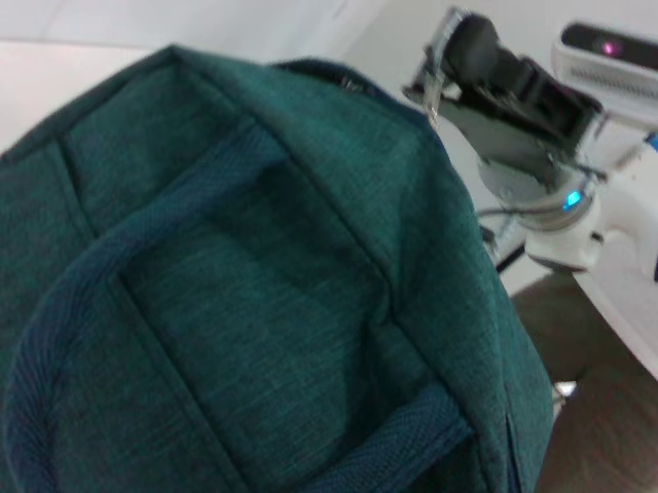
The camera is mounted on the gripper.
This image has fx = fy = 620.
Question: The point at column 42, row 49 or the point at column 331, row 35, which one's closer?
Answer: point at column 42, row 49

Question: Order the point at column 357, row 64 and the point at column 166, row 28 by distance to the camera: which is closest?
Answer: point at column 166, row 28

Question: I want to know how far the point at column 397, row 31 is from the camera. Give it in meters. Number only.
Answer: 1.495

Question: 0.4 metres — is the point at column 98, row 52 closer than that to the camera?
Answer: No.

